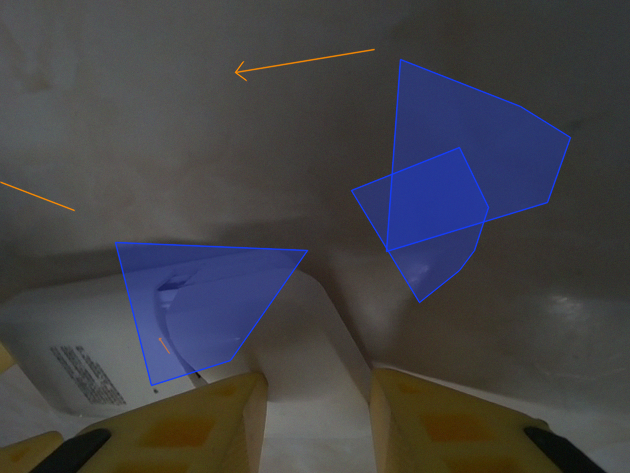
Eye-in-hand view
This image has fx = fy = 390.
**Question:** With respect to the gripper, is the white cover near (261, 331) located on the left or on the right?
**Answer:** Left.

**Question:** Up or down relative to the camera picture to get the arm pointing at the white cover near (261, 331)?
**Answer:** Up.

